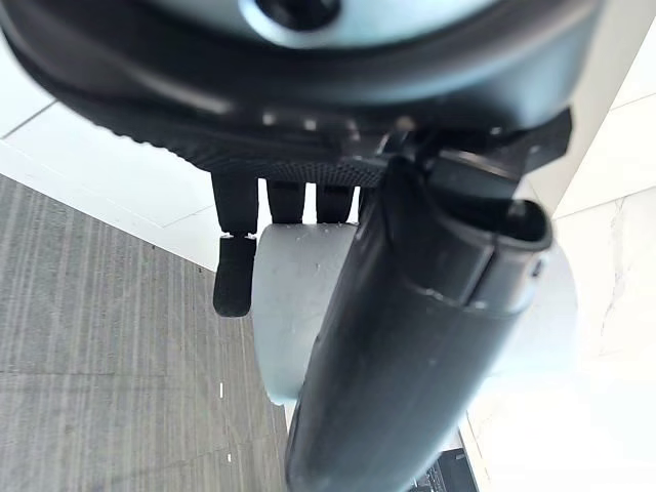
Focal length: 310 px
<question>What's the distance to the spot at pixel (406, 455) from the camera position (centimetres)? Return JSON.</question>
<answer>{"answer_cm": 6.1}</answer>
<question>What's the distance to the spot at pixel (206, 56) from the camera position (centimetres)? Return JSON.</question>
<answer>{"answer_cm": 4.5}</answer>
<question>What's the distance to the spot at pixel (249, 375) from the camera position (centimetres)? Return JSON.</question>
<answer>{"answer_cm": 129.3}</answer>
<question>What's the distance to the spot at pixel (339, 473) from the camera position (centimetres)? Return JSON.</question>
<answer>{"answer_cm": 6.4}</answer>
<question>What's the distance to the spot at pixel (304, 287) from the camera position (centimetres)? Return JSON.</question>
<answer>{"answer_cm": 9.7}</answer>
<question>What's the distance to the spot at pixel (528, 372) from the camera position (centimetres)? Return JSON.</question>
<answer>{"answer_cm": 9.9}</answer>
